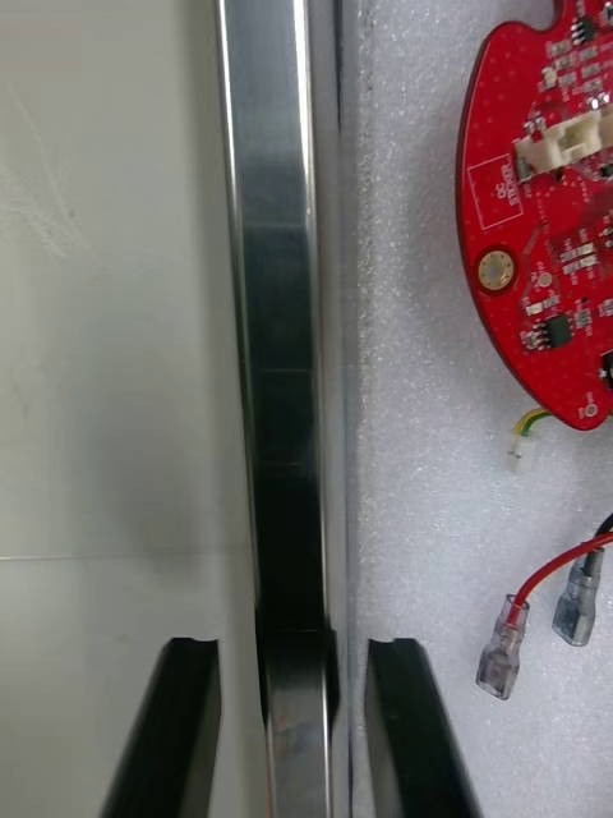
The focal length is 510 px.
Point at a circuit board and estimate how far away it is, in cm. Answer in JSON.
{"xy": [535, 155], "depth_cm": 7.3}
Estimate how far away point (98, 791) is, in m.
0.135
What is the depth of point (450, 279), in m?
0.093
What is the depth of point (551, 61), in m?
0.073
